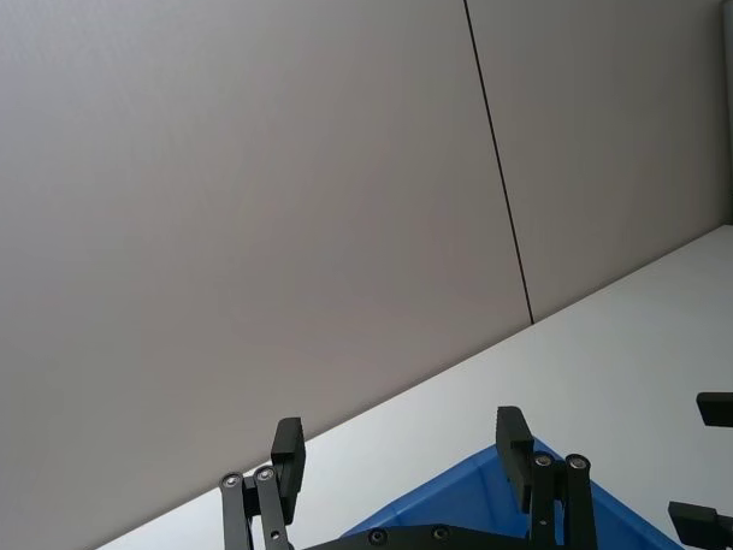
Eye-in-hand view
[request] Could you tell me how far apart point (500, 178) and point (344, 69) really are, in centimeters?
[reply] 24.3 centimeters
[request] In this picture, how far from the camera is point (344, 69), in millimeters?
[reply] 516 millimeters
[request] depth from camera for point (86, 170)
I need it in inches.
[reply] 17.4 inches
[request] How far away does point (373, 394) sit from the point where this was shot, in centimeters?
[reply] 60.5 centimeters
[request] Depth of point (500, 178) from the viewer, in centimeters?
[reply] 61.5 centimeters
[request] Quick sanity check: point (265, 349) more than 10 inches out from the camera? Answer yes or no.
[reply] yes
